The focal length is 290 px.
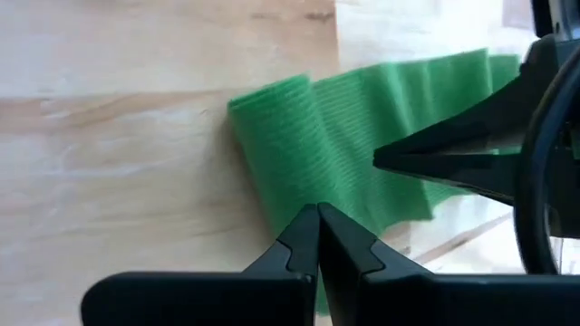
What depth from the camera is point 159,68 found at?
111 millimetres

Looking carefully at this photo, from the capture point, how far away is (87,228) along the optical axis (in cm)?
10.4

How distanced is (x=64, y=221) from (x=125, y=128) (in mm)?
38

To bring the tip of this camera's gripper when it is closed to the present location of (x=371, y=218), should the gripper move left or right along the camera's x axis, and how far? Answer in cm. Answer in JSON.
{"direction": "right", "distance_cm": 3.6}

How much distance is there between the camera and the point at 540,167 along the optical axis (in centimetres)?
8.0

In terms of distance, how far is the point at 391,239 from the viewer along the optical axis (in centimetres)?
19.1

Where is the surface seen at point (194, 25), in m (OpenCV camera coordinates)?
(-0.039, -0.056, 0.116)

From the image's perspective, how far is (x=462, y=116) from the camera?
0.416ft

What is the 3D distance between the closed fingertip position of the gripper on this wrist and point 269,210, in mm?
29

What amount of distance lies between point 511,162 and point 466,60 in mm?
106

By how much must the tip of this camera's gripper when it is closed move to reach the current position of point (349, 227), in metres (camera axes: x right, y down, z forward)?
(0.006, -0.002, -0.028)

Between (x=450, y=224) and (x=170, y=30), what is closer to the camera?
(x=170, y=30)

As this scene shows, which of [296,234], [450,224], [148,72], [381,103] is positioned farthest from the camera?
[450,224]

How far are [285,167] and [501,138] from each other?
0.295 ft

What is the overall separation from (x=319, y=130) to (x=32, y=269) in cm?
11.5

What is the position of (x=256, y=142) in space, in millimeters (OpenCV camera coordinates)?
(-14, -9, 117)

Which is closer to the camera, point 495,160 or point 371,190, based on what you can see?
point 495,160

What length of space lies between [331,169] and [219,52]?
0.228 ft

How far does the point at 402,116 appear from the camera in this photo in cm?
17.0

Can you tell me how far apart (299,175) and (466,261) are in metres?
0.205

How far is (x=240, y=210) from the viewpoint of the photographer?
0.440ft

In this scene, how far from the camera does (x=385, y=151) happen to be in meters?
0.145

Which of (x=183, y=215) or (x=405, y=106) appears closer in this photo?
(x=183, y=215)

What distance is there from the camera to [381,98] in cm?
16.4

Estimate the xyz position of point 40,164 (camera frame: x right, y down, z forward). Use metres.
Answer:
(-0.083, -0.001, 0.095)

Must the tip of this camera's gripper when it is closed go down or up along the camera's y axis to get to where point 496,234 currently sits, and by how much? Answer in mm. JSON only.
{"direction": "down", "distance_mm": 45}

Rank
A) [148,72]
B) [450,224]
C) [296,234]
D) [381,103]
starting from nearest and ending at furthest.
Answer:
[296,234], [148,72], [381,103], [450,224]
